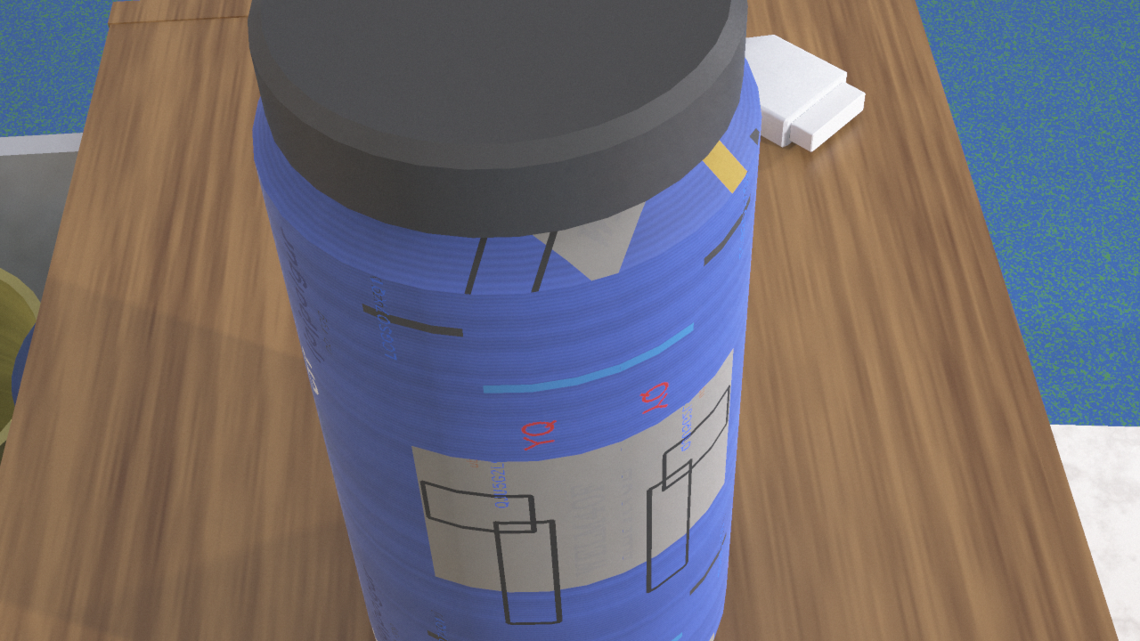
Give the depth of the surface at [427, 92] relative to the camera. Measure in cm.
18.2 cm
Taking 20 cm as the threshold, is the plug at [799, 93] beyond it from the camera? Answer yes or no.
Yes
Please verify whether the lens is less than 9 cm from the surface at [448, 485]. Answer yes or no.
No
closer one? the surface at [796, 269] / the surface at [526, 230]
The surface at [526, 230]
